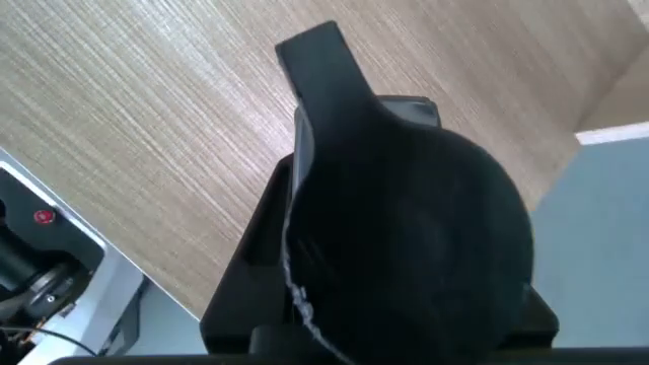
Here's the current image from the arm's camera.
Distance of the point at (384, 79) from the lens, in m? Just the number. 0.263
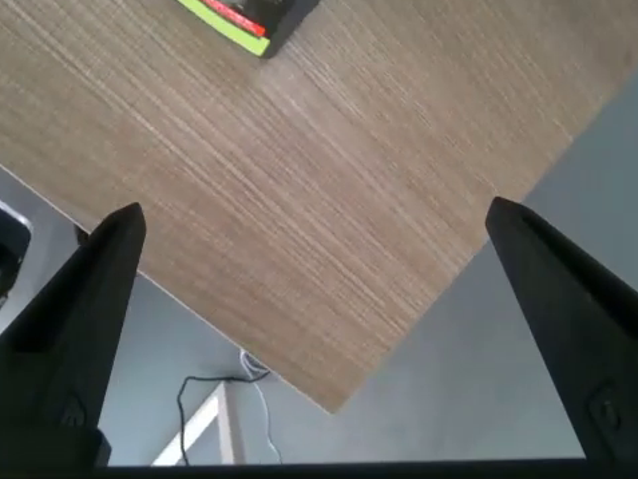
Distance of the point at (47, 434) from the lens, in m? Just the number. 0.057
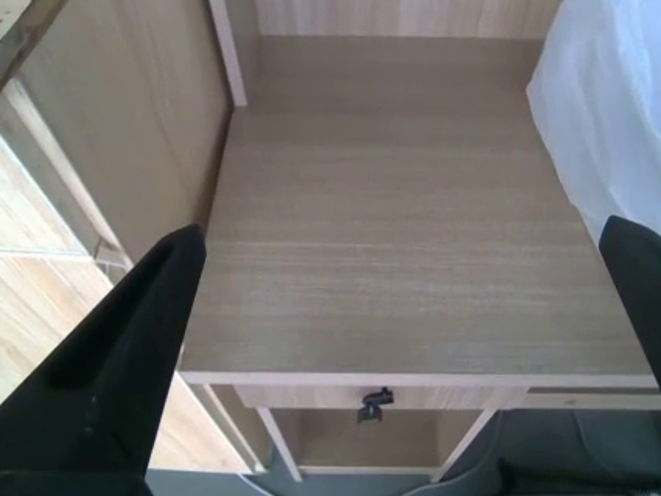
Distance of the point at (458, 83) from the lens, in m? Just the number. 0.639
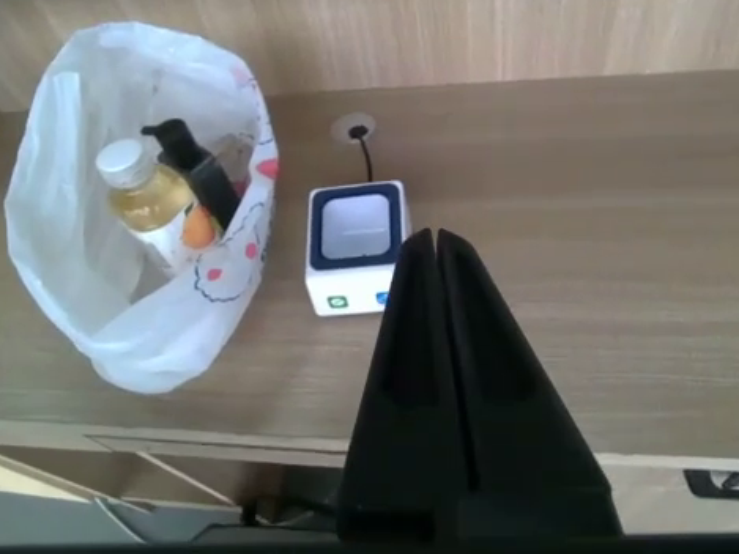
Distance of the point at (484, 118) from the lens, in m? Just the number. 0.630
